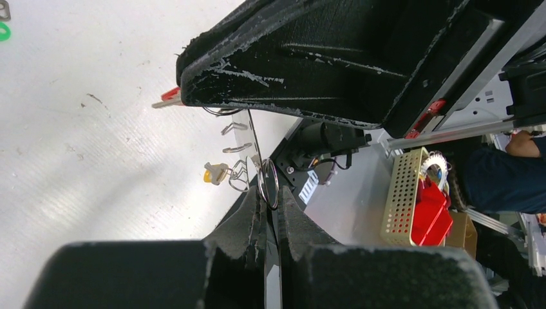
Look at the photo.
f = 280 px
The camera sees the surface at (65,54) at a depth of 32 cm.
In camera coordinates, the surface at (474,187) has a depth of 147 cm.
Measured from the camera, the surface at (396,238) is 69 cm away.
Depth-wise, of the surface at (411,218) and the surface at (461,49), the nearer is the surface at (461,49).
